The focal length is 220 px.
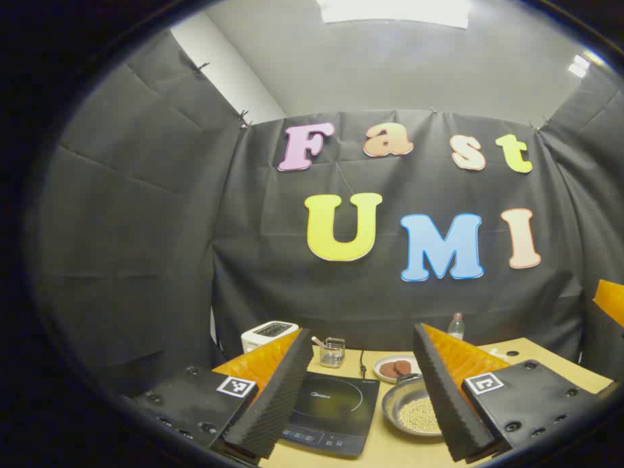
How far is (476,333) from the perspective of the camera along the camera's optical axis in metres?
0.627

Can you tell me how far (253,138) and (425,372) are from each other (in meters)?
1.528

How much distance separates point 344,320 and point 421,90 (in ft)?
9.077

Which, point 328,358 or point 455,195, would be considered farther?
point 455,195

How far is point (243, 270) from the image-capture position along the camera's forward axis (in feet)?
3.412

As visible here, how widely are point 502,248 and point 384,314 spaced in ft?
2.079

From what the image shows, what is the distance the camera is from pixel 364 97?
219.7cm

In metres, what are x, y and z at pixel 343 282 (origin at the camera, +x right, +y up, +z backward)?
(0.130, -0.236, -0.906)

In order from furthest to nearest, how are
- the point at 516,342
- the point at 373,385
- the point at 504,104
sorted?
the point at 504,104
the point at 516,342
the point at 373,385

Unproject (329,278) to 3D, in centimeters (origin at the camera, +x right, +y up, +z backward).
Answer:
(7.3, -21.8, -92.4)

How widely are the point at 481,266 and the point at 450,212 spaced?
1.040 ft

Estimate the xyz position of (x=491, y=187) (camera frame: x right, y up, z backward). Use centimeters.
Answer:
(85.7, 26.7, -76.9)

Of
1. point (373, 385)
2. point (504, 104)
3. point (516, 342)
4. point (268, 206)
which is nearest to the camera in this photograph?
point (373, 385)

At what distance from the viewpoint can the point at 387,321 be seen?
81.6 centimetres

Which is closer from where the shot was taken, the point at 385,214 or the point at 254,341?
the point at 254,341

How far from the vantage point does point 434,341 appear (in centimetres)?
10.2

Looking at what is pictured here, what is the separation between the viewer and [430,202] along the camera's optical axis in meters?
0.865

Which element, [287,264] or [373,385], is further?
[287,264]

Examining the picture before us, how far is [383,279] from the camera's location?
0.861 metres

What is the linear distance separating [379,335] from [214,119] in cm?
164.7

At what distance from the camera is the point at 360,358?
2.365 ft

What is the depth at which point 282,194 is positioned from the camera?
1.090 metres

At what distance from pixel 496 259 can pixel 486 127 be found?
0.923 metres
